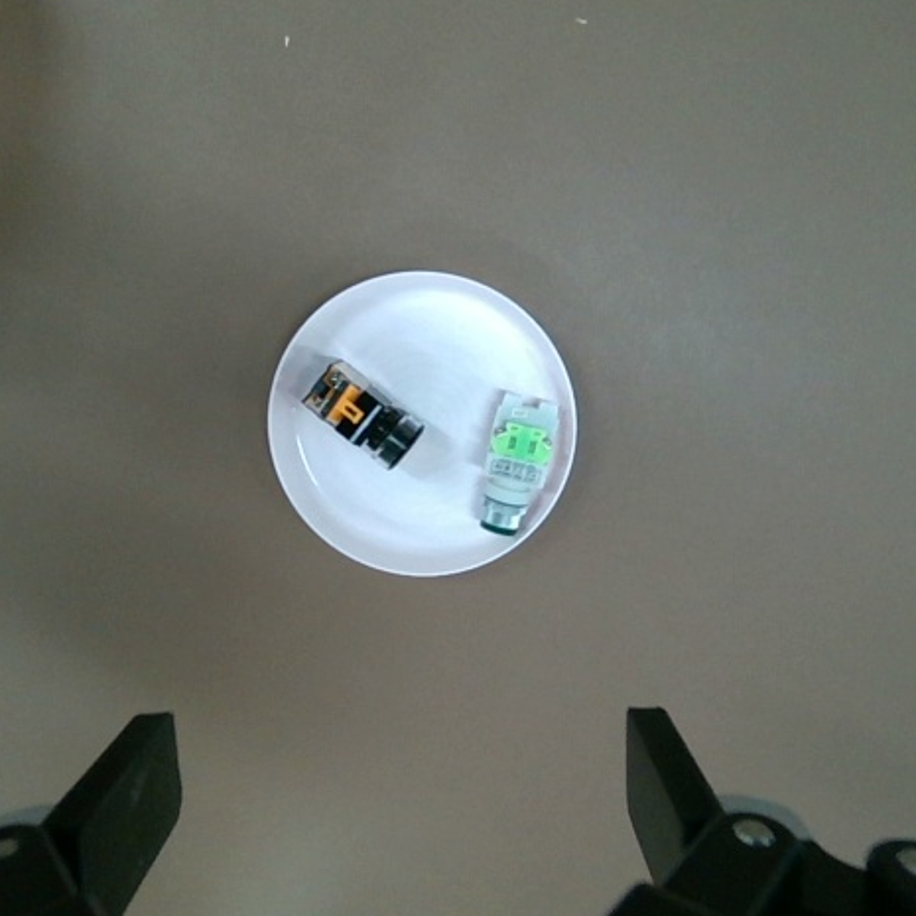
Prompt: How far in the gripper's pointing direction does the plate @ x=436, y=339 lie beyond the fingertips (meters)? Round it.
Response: 0.30 m

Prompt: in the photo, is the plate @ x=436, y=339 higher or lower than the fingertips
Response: higher

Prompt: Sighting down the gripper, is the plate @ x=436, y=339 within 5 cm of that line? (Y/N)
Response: N

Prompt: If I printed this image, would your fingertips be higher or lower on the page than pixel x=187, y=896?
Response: higher

